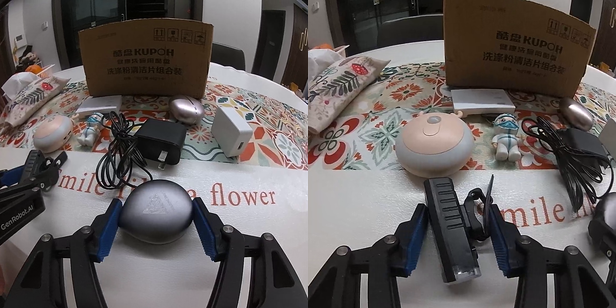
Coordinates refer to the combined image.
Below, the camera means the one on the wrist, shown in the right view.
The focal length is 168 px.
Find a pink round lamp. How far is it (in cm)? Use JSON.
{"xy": [433, 144], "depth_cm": 12.6}
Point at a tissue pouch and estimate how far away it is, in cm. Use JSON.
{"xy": [328, 90], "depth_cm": 17.1}
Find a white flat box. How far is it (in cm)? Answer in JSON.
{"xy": [482, 102], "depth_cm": 18.5}
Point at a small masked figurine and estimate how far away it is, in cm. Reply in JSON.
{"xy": [506, 136], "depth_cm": 14.9}
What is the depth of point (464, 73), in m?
0.211
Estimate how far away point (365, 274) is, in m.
0.094
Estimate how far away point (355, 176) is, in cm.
14.4
